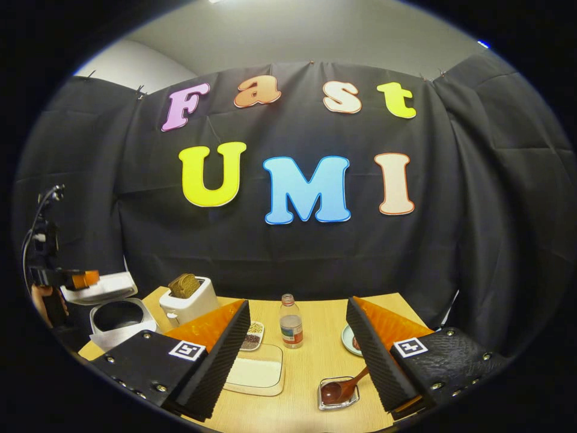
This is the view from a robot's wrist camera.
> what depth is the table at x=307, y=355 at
Approximately 41.5cm.
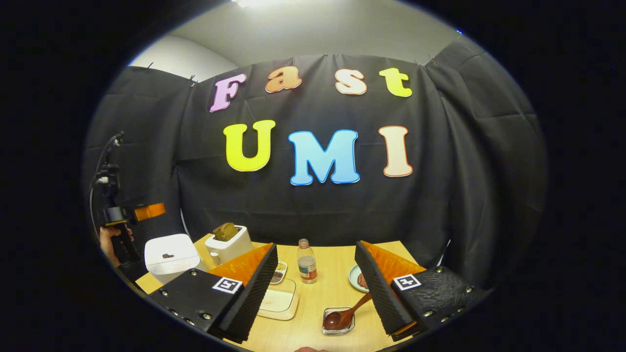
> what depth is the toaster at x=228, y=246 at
Approximately 47.7cm.
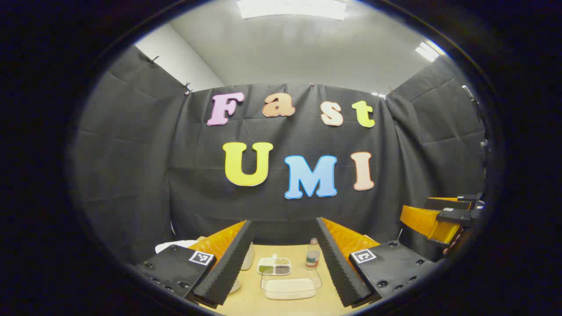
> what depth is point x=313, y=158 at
Approximately 96.8cm.
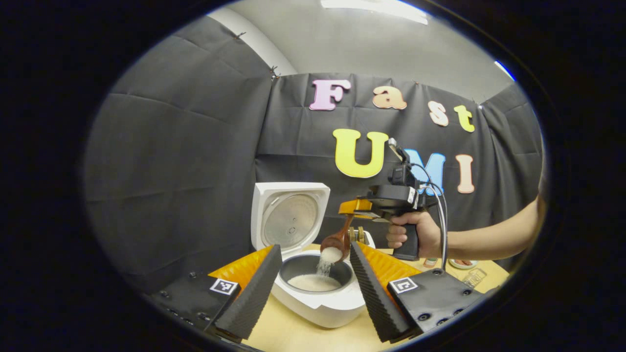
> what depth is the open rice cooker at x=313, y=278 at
Approximately 46.7cm.
